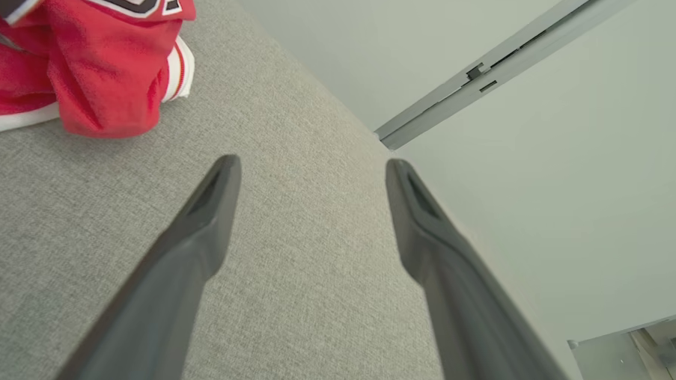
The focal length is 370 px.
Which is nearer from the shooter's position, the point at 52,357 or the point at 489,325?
the point at 489,325

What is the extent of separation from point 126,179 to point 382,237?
22.1 centimetres

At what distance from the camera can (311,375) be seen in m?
0.21

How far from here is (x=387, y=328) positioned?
0.918ft

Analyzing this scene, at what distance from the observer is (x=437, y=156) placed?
0.83 metres

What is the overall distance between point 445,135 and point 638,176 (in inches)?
16.48

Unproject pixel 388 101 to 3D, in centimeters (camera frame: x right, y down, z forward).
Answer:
(10.3, -18.1, 74.6)

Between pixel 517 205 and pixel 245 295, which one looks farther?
pixel 517 205

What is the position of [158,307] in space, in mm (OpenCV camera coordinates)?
(-32, 21, 65)

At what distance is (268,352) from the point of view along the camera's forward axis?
20.0 cm

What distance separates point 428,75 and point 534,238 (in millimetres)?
526

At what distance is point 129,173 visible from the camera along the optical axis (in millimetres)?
178

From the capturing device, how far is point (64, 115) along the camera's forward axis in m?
0.14

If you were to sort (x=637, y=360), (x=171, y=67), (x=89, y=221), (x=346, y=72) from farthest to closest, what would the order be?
(x=637, y=360) → (x=346, y=72) → (x=171, y=67) → (x=89, y=221)

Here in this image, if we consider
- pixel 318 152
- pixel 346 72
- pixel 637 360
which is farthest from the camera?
pixel 637 360

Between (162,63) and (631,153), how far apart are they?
92.5cm

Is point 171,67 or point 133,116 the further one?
point 171,67

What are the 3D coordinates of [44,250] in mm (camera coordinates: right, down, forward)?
(-119, 25, 139)

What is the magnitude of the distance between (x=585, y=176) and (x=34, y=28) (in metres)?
0.96

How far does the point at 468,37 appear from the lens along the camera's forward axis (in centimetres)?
65.3

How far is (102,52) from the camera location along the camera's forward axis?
127 mm

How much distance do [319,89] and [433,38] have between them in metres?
0.35

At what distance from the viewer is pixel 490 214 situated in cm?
92.6
